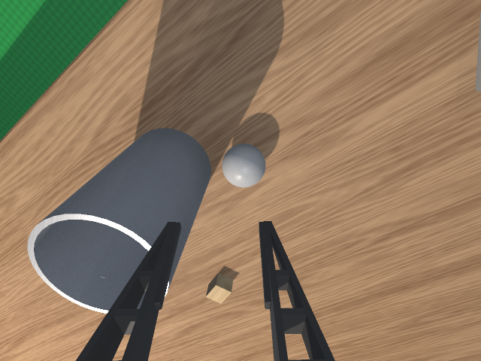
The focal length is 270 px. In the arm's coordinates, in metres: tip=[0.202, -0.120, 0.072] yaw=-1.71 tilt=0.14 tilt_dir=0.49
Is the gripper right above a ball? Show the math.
Ball: pixel (243, 165)
Where the gripper would land: (238, 148)
Gap right in the image ≈ 0.005 m
Gap up in the image ≈ -0.008 m
Image right, in the arm's axes = (cos(yaw), sin(yaw)) = (cos(-1.71), sin(-1.71)) = (-0.139, -0.990)
Image up, in the arm's axes = (-sin(yaw), cos(yaw)) = (0.990, -0.139)
Move = gap right · image right + gap up · image up = 0.005 · (-0.139, -0.990) + (-0.008) · (0.990, -0.139) = (-0.009, -0.004) m
Goal = tip + move = (0.202, -0.120) + (-0.009, -0.004) = (0.193, -0.124) m
Length of the move = √((-0.009)² + (-0.004)²) = 0.010 m
Lined up (within 0.02 m)? 0.010 < 0.02, so yes
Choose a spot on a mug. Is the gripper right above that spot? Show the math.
Mug: pixel (126, 204)
Where the gripper would land: (238, 148)
Gap right in the image ≈ -0.045 m
Gap up in the image ≈ 0.004 m
Image right, in the arm's axes = (cos(yaw), sin(yaw)) = (cos(-1.71), sin(-1.71)) = (-0.139, -0.990)
Image up, in the arm's axes = (-sin(yaw), cos(yaw)) = (0.990, -0.139)
Move = gap right · image right + gap up · image up = -0.045 · (-0.139, -0.990) + 0.004 · (0.990, -0.139) = (0.010, 0.044) m
Goal = tip + move = (0.202, -0.120) + (0.010, 0.044) = (0.212, -0.076) m
Length of the move = √(0.010² + 0.044²) = 0.045 m
Lined up (within 0.02 m)? 0.045 ≥ 0.02, so no
